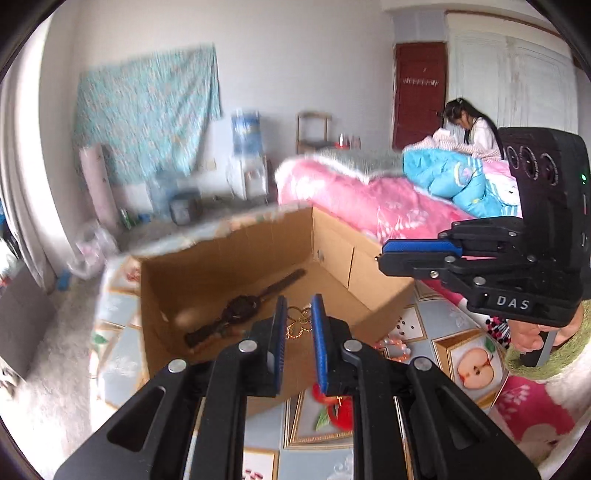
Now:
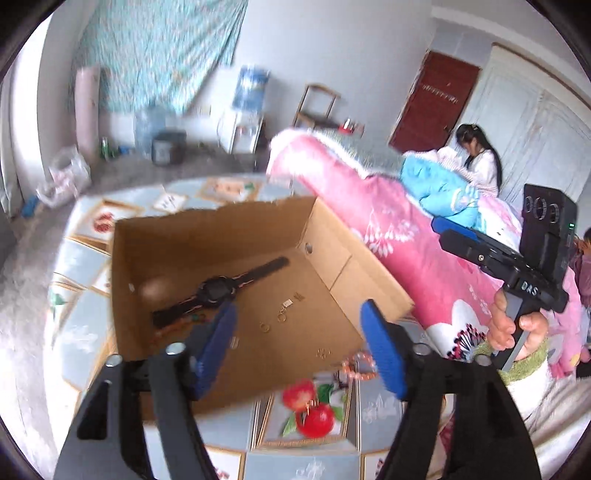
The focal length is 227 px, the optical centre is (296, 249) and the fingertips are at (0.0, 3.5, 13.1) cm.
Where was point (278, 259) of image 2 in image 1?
[295, 272]
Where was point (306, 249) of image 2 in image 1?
[319, 257]
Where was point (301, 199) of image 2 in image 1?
[299, 211]
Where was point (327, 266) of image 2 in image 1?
[339, 266]
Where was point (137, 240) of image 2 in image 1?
[162, 273]
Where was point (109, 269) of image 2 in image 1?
[139, 302]
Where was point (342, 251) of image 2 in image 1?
[346, 247]
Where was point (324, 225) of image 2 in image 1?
[327, 229]
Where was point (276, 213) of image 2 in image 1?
[280, 229]
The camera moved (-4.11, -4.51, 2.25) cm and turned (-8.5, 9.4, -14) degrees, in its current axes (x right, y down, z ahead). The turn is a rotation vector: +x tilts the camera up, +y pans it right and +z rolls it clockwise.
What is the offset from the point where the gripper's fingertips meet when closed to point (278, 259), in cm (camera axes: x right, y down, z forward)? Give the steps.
Same point in image 1: (295, 272)
Lens distortion: small
Without the rotation = (295, 272) rotated by (8.5, -9.4, 14) degrees = (256, 233)
Parallax in y = 233 − 259 = -26 px
Pixels from centre = 233 − 249 = -16 px
Depth = (focal length × move down − pixels from centre × move ahead) ÷ parallax = (227 × (-4.51) − (-16) × 2.25) ÷ (-26) = (-1023.77 − (-36)) ÷ (-26) = -987.77 ÷ (-26) = 38.0 cm
Right of the camera ≈ -2.9 cm
Down from the camera ≈ 1.8 cm
From the fingertips = (right, down, depth) − fingertips = (-2.9, 1.8, 38.0) − (0.0, 3.5, 13.1) = (-2.9, -1.7, 24.9) cm
Between the fingers? no
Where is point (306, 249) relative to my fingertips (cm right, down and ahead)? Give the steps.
Same point in image 1: (319, 257)
Lens distortion: small
Without the rotation = (319, 257) rotated by (8.5, -9.4, 14) degrees = (283, 224)
Parallax in y = 224 − 249 = -25 px
Pixels from centre = 224 − 249 = -25 px
Depth = (focal length × move down − pixels from centre × move ahead) ÷ parallax = (227 × (-4.51) − (-25) × 2.25) ÷ (-25) = (-1023.77 − (-56.25)) ÷ (-25) = -967.52 ÷ (-25) = 38.7 cm
Right of the camera = (x − centre x) × depth ÷ focal length = (306 − 296) × 38.7 ÷ 227 = 1.7 cm
Down from the camera = (y − centre y) × depth ÷ focal length = (249 − 249) × 38.7 ÷ 227 = 0.0 cm
From the fingertips = (right, down, depth) − fingertips = (1.7, 0.0, 38.7) − (0.0, 3.5, 13.1) = (1.7, -3.5, 25.6) cm
Between the fingers? no
